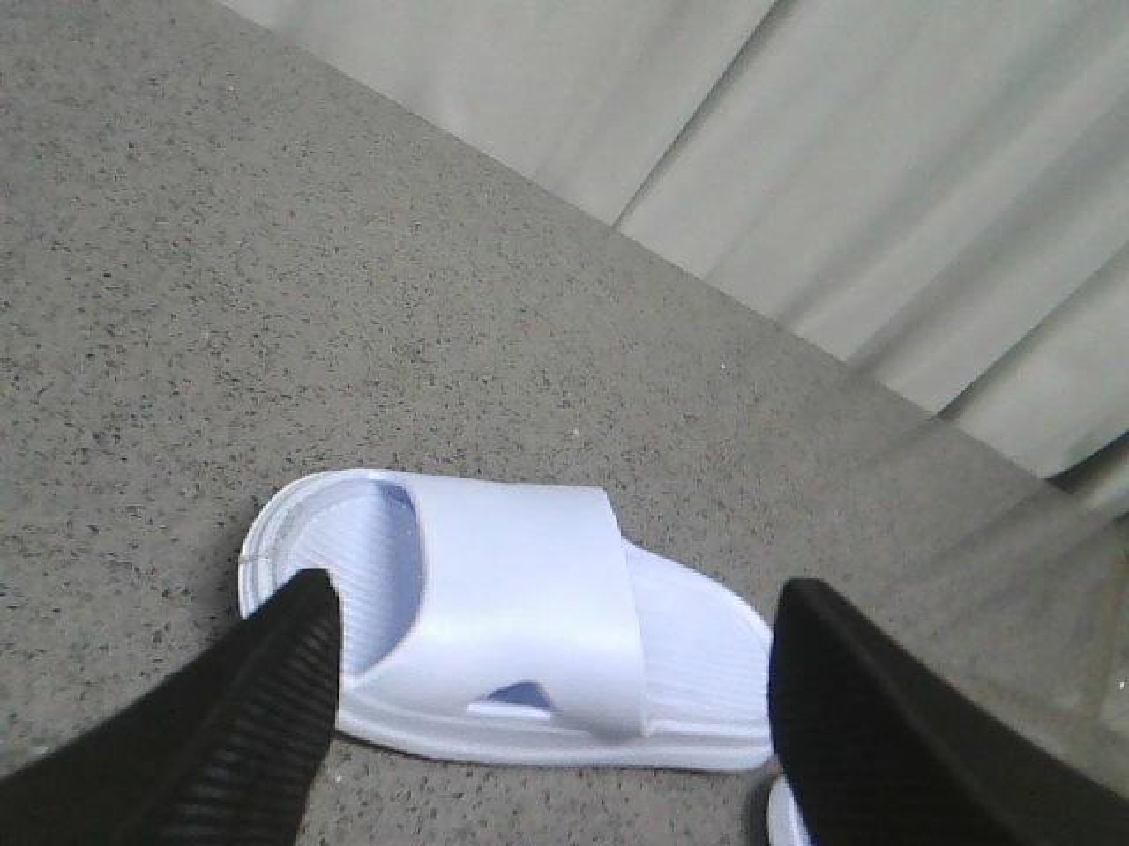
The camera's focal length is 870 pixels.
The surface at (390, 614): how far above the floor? 2.4 cm.
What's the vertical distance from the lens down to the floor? 25.0 cm.
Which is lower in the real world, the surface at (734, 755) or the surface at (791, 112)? The surface at (734, 755).
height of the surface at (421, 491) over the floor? 3.8 cm.
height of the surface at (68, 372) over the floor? 0.0 cm.
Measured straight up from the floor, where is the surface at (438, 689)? 3.4 cm.
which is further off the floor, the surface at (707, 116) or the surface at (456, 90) The surface at (707, 116).
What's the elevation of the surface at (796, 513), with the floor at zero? 0.0 cm.
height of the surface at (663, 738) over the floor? 2.3 cm.
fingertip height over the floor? 16.7 cm.
